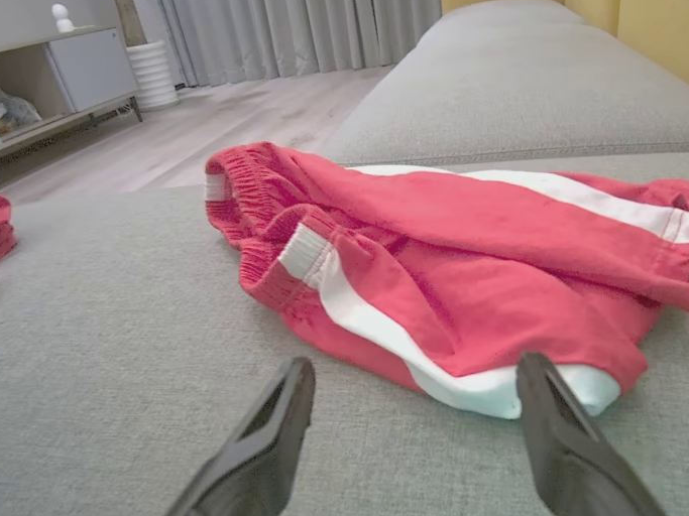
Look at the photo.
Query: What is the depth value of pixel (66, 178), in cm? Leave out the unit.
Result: 230.9
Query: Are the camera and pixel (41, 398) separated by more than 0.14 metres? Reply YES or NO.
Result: YES
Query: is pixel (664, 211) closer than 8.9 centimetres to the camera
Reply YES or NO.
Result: NO
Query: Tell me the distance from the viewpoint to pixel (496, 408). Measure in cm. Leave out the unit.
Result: 16.9
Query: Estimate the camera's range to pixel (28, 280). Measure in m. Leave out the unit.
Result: 0.365
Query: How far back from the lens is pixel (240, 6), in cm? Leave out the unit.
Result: 387.3
